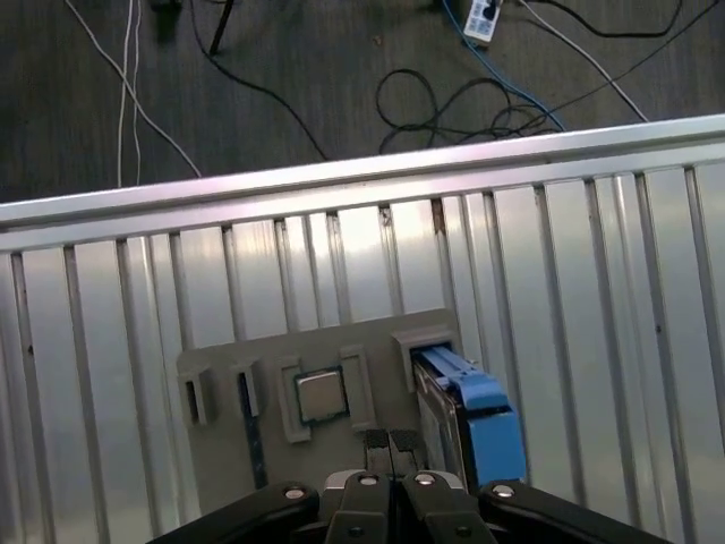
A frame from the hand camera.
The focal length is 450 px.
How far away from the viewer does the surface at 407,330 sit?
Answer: roughly 330 millimetres
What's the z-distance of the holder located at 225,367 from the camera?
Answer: roughly 327 millimetres
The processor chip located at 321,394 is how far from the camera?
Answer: roughly 319 millimetres
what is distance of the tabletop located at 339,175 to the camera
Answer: roughly 340 millimetres
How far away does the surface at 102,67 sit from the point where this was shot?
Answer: roughly 1189 millimetres
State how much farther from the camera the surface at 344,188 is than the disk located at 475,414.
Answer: roughly 164 millimetres
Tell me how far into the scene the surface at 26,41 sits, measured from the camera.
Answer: roughly 1191 millimetres
